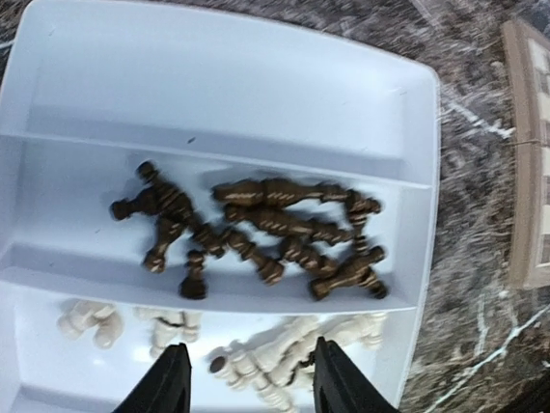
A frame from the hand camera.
**Question:** The chessboard at [533, 145] closer than 160 millimeters to the fingertips?
**Answer:** no

**Question:** How far is the white tray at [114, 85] from the tool's pointing line, up or down, in the wrist camera image? Measure in millimeters.
**Answer:** up: 66 millimeters

**Question:** In this picture, the white tray is left of the gripper or right?
**Answer:** left

**Question:** am I lined up on the pale chessman at [89, 314] to within 43 millimeters
**Answer:** no

**Question:** What is the depth gap between the gripper fingertips and the pale chessman at [89, 314], along the approach direction only? Measure in millimeters.
**Answer:** about 60 millimeters

